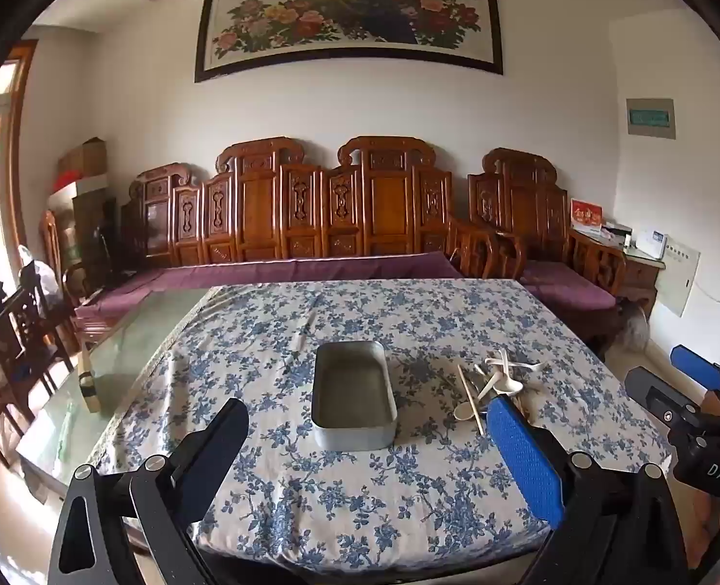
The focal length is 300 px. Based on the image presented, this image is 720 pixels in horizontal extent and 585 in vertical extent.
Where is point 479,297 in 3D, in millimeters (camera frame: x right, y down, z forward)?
(360, 10, 849)

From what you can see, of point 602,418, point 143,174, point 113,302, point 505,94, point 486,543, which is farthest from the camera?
point 143,174

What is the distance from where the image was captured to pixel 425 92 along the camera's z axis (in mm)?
1373

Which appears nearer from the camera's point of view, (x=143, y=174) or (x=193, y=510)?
(x=193, y=510)

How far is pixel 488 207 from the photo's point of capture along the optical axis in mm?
1539

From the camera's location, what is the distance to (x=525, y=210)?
1.527m

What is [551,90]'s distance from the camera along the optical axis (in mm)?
1296

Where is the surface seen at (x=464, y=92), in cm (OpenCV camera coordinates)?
(58.4, -116.6, 136.0)

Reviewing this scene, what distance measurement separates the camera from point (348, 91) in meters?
1.380

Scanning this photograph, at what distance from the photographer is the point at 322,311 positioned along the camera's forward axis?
2.557ft

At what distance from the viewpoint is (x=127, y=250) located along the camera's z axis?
1548 millimetres

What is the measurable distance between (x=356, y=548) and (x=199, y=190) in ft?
5.958

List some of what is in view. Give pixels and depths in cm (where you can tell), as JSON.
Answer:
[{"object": "bare glass tabletop", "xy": [127, 345]}, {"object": "floral tablecloth", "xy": [418, 315], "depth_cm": 74.8}, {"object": "brush", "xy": [88, 383]}, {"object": "empty grey metal tin", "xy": [353, 396], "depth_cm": 49.2}]

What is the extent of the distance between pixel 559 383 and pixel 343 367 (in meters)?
0.448

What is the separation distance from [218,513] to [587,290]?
156.2cm

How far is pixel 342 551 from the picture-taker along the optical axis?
9.61 inches

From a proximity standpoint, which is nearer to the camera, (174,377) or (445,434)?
(445,434)

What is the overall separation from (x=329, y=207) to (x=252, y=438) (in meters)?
1.325
